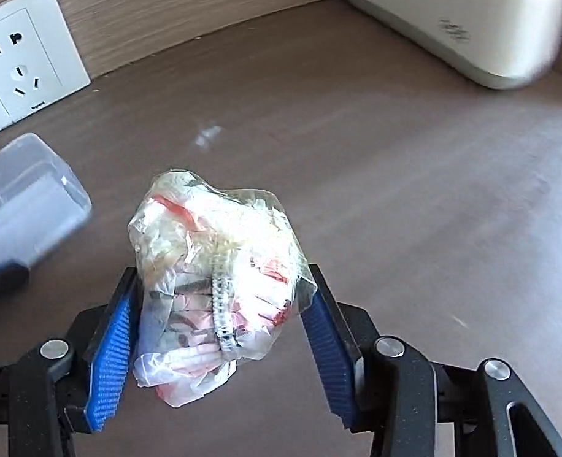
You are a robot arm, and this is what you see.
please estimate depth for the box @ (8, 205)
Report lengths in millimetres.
134 mm

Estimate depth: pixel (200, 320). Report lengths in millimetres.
95 mm

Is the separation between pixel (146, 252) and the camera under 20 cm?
yep

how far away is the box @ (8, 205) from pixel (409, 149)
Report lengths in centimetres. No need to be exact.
19 cm

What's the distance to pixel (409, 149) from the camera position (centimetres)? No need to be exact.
18 cm

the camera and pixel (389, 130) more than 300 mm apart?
nope

